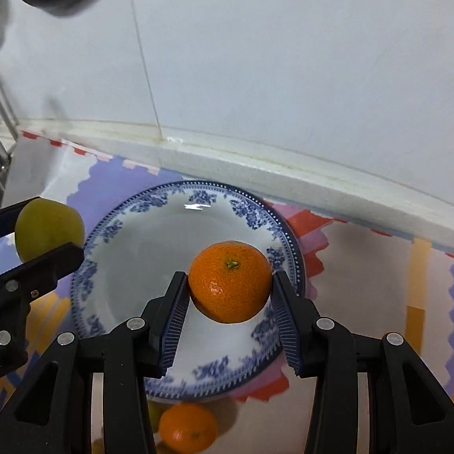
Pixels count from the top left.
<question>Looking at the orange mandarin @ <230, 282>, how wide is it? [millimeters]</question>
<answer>approximately 38 mm</answer>
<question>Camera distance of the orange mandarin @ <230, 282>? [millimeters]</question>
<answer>approximately 101 mm</answer>
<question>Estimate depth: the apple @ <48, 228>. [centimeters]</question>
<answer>approximately 10.9 cm</answer>
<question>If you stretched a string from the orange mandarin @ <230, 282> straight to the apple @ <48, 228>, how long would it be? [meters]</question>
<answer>approximately 0.105 m</answer>
